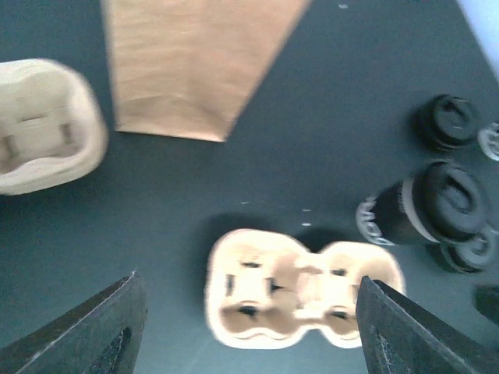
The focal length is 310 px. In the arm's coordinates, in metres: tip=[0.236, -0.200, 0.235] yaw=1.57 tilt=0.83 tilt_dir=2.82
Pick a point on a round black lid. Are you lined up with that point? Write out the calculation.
Round black lid: pixel (454, 199)
Spot straight below the gripper: (177, 293)
Error right in the picture ≈ 0.240 m
Error up in the picture ≈ 0.087 m
Picture right, in the arm's axes = (cos(yaw), sin(yaw)) = (cos(1.57), sin(1.57)) = (0.001, 1.000)
Picture up, in the arm's axes = (-sin(yaw), cos(yaw)) = (-1.000, 0.001)
Move = error right × picture right + error up × picture up = 0.240 × (0.001, 1.000) + 0.087 × (-1.000, 0.001) = (-0.087, 0.240) m
Goal = tip + move = (0.236, -0.200) + (-0.087, 0.240) = (0.149, 0.040) m
Length of the move = √((-0.087)² + 0.240²) = 0.255 m
Lined up (within 0.02 m)? 0.255 ≥ 0.02, so no
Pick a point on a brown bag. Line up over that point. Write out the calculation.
Brown bag: pixel (191, 60)
Spot straight below the gripper: (177, 293)
Error right in the picture ≈ -0.016 m (measured parallel to the ground, though from here the point appears right of the landing spot)
Error up in the picture ≈ 0.174 m
Picture right, in the arm's axes = (cos(yaw), sin(yaw)) = (cos(1.57), sin(1.57)) = (0.001, 1.000)
Picture up, in the arm's axes = (-sin(yaw), cos(yaw)) = (-1.000, 0.001)
Move = error right × picture right + error up × picture up = -0.016 × (0.001, 1.000) + 0.174 × (-1.000, 0.001) = (-0.174, -0.016) m
Goal = tip + move = (0.236, -0.200) + (-0.174, -0.016) = (0.062, -0.216) m
Length of the move = √((-0.174)² + (-0.016)²) = 0.175 m
Lined up already (within 0.02 m)? 0.175 ≥ 0.02, so no
